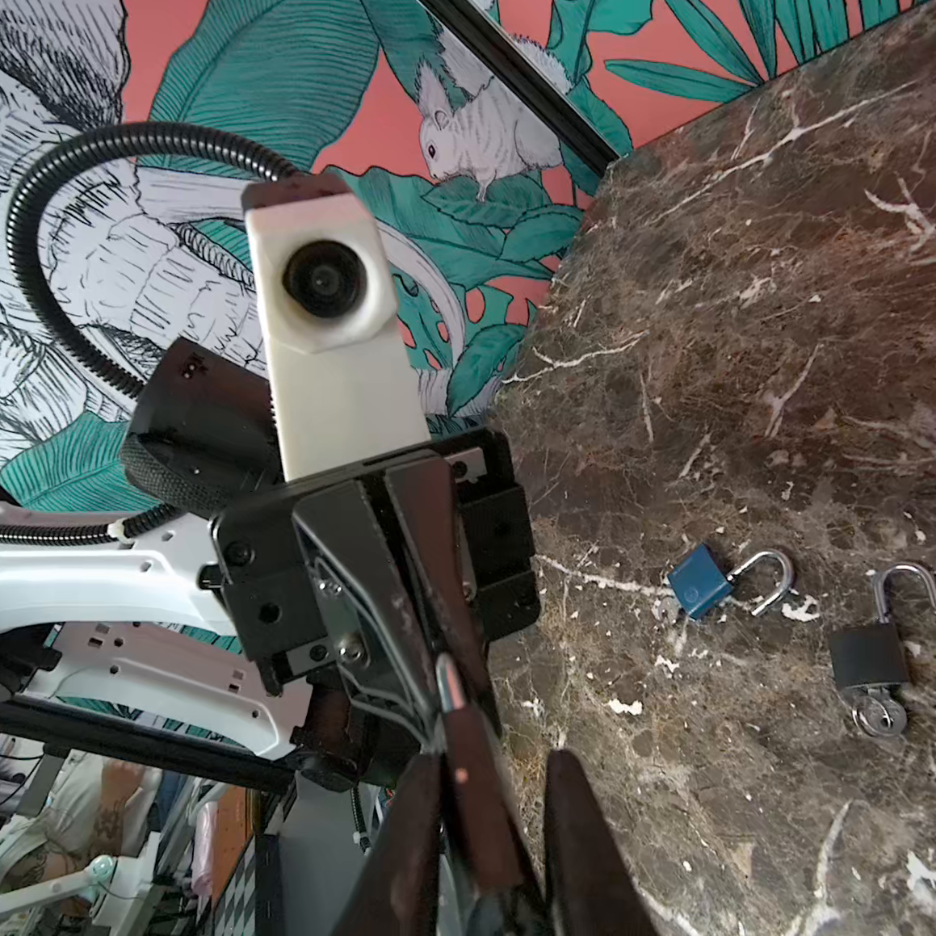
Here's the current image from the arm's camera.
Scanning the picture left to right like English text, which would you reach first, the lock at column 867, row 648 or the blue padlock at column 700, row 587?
The blue padlock.
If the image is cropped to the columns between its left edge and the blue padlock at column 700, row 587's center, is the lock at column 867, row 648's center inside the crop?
No.
